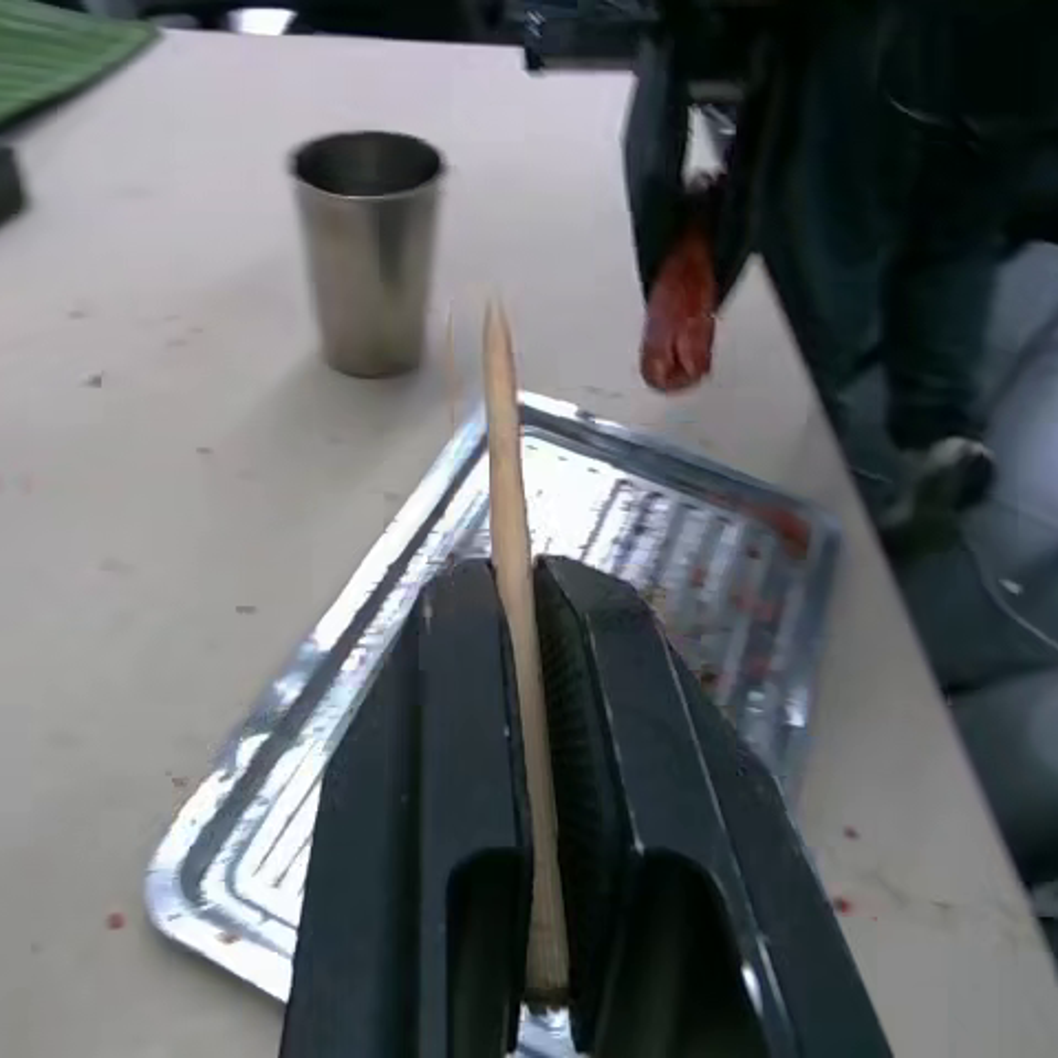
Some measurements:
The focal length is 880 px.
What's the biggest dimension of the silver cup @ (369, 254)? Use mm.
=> Around 95 millimeters long.
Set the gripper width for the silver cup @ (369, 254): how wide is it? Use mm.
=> Maybe 49 millimeters.
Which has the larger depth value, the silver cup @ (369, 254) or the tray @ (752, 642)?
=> The silver cup is deeper.
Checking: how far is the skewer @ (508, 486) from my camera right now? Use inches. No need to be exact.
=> It's about 4 inches away.
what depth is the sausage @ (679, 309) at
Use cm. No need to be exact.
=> Roughly 24 centimeters.
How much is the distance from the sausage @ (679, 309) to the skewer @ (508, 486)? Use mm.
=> It comes to 147 millimeters.
